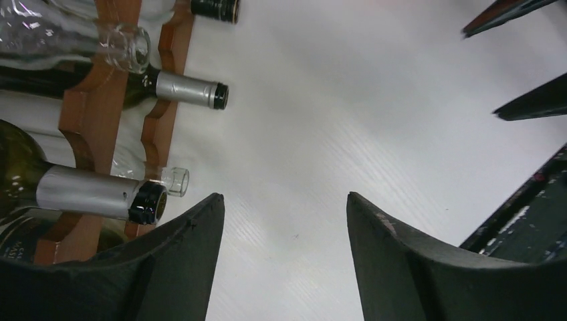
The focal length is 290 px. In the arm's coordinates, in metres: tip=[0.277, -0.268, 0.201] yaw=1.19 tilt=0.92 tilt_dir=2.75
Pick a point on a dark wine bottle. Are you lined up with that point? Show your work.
Dark wine bottle: pixel (83, 194)
Going straight down, the gripper lands at: (283, 183)
Gap right in the picture ≈ -0.124 m
Gap up in the picture ≈ 0.000 m
Picture right, in the arm's axes = (cos(yaw), sin(yaw)) = (cos(1.19), sin(1.19)) = (0.372, 0.928)
Picture up, in the arm's axes = (-sin(yaw), cos(yaw)) = (-0.928, 0.372)
Move = gap right × picture right + gap up × picture up = -0.124 × (0.372, 0.928) + 0.000 × (-0.928, 0.372) = (-0.046, -0.115) m
New position = tip + move = (0.277, -0.268) + (-0.046, -0.115) = (0.231, -0.383) m
Distance to move = √((-0.046)² + (-0.115)²) = 0.124 m
Lined up (within 0.02 m)? 0.124 ≥ 0.02, so no
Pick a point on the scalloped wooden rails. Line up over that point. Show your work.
Scalloped wooden rails: pixel (87, 110)
Going straight down, the gripper lands at: (283, 183)
Gap right in the picture ≈ -0.125 m
Gap up in the picture ≈ 0.053 m
Picture right, in the arm's axes = (cos(yaw), sin(yaw)) = (cos(1.19), sin(1.19)) = (0.372, 0.928)
Picture up, in the arm's axes = (-sin(yaw), cos(yaw)) = (-0.928, 0.372)
Move = gap right × picture right + gap up × picture up = -0.125 × (0.372, 0.928) + 0.053 × (-0.928, 0.372) = (-0.096, -0.096) m
New position = tip + move = (0.277, -0.268) + (-0.096, -0.096) = (0.181, -0.364) m
Distance to move = √((-0.096)² + (-0.096)²) = 0.136 m
Lined up to begin with (within 0.02 m)? 0.136 ≥ 0.02, so no
